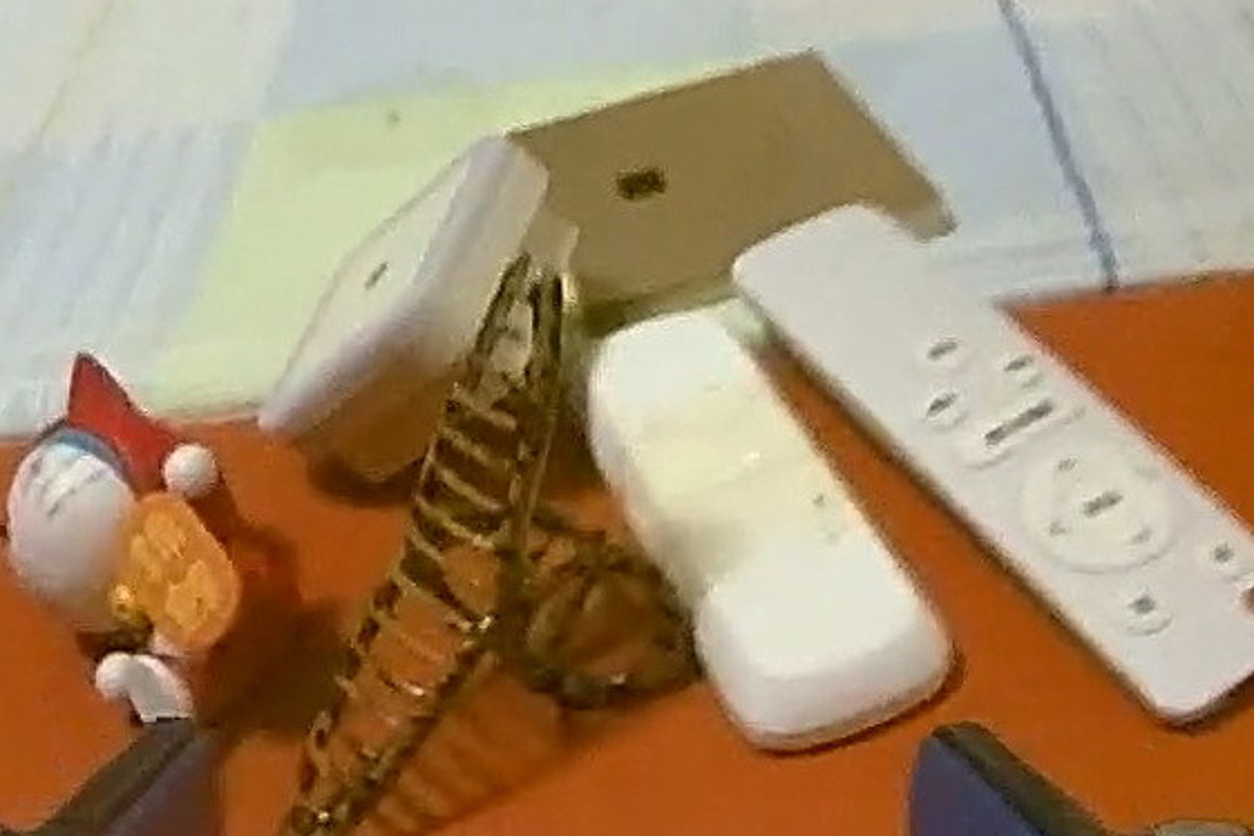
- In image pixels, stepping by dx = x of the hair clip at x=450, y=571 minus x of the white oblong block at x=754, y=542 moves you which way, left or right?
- left
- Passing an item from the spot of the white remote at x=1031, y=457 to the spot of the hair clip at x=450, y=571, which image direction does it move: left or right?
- left
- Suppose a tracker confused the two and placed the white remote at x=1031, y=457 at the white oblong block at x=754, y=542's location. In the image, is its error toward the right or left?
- left
